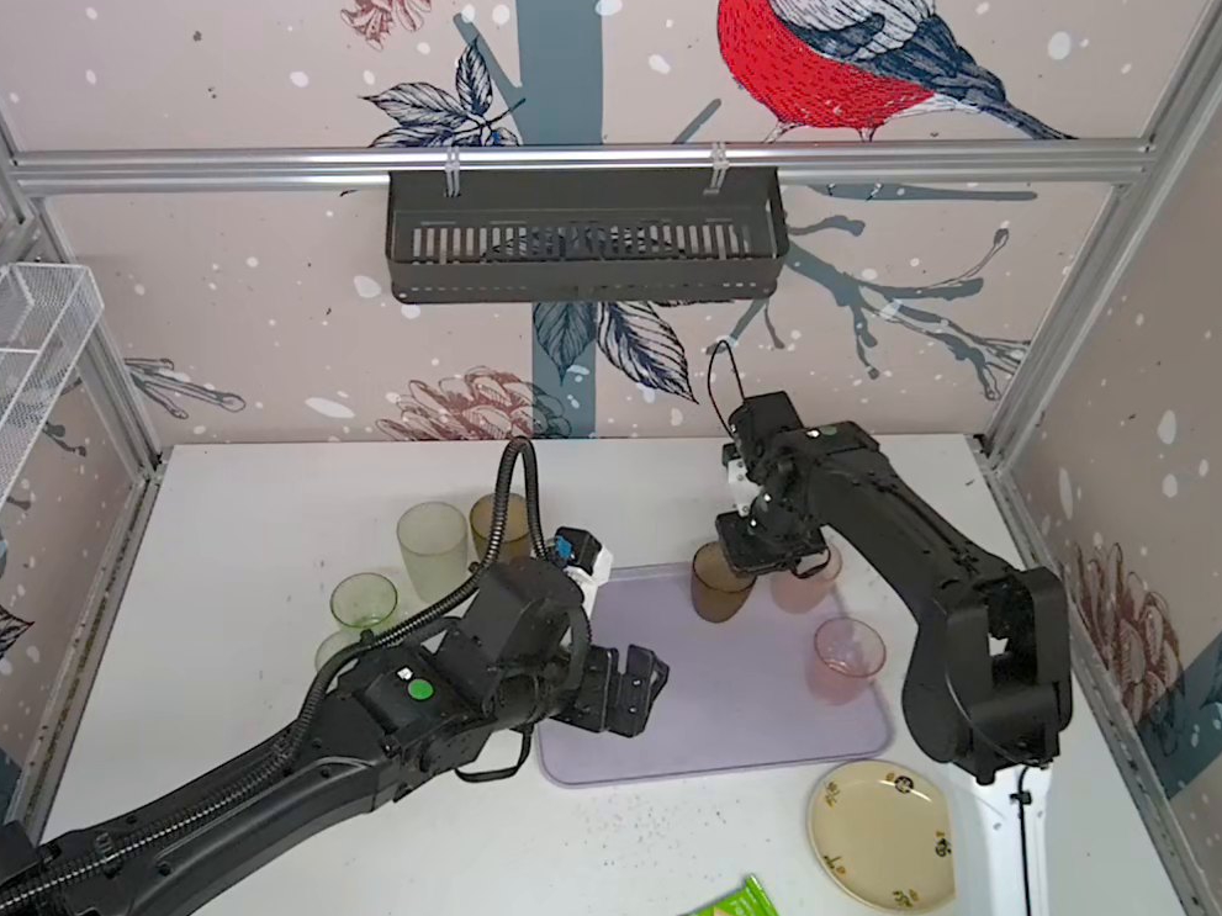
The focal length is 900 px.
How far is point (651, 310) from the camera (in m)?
1.122
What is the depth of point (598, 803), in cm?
90.7
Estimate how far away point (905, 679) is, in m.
0.631
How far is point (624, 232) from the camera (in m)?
1.075
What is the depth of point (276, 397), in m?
1.204
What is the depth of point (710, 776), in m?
0.906
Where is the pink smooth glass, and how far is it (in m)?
(836, 673), 0.922 m
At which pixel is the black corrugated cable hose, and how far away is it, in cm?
(474, 580), 58.6 cm
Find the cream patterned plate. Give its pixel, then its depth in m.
(879, 831), 0.873 m
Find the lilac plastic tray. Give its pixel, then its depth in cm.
(739, 692), 98.5 cm
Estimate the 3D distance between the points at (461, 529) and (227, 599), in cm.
30.4
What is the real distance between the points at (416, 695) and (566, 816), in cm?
41.9
